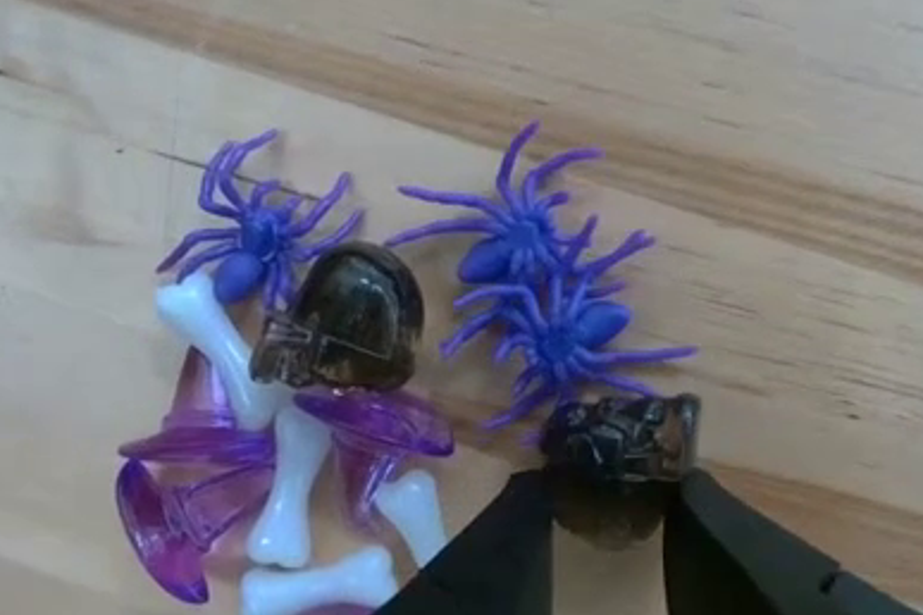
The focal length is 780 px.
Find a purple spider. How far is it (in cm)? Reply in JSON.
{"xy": [521, 251], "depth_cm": 11.1}
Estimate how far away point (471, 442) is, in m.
0.118
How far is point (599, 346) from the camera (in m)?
0.113
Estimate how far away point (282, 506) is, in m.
0.118
